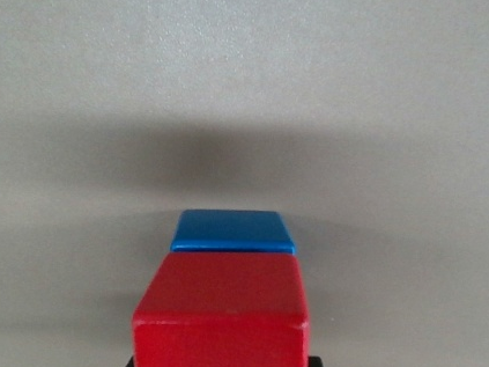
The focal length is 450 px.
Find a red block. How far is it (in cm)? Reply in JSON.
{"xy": [221, 320], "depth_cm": 12.4}
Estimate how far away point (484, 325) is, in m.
0.25
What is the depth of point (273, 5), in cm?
19.5
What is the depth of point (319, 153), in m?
0.21
